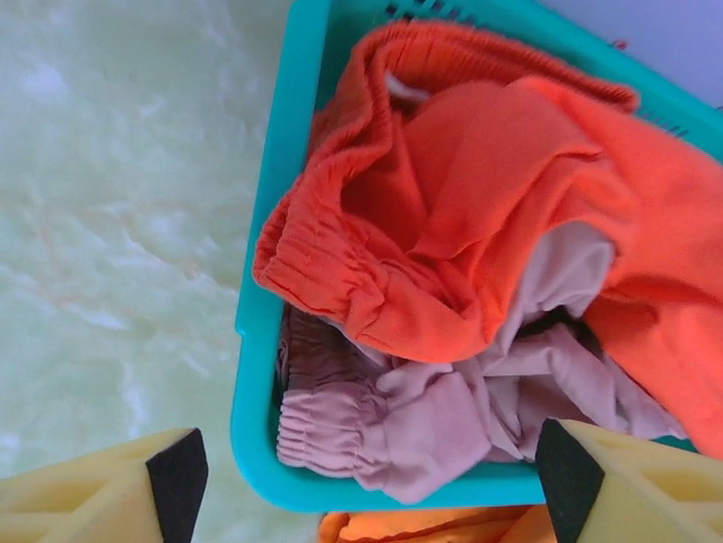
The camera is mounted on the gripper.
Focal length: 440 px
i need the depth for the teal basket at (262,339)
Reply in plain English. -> Its depth is about 162 mm.
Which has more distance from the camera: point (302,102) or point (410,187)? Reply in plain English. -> Farther: point (410,187)
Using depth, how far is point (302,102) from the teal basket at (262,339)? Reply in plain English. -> About 96 mm apart.
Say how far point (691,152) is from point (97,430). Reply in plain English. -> ~316 mm
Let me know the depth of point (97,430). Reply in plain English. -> It's about 225 mm away.
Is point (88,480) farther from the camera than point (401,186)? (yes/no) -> No.
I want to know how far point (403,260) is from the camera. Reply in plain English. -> Maybe 184 mm.
